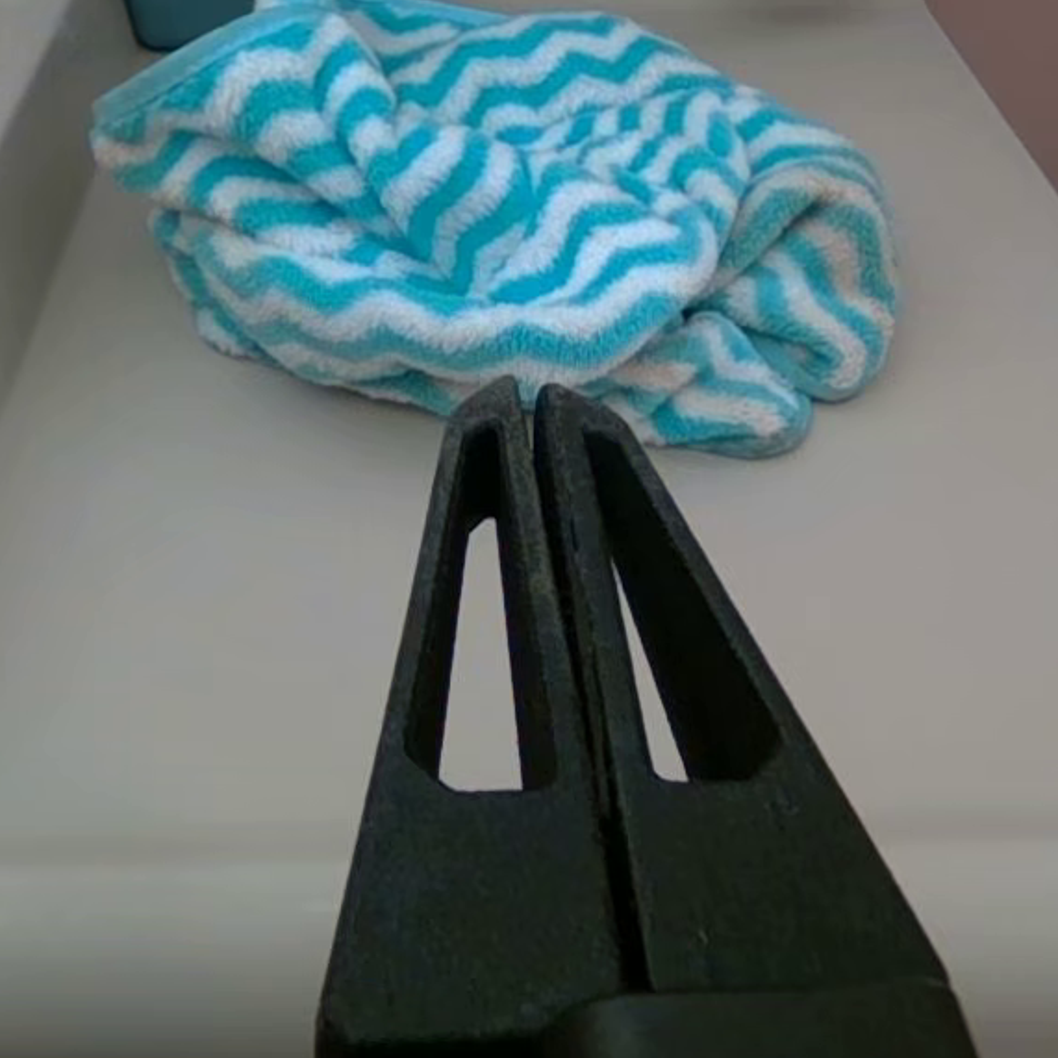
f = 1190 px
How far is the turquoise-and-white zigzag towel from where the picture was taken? Approx. 31.2 centimeters
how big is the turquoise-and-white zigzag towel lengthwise Approx. 23.4 centimeters
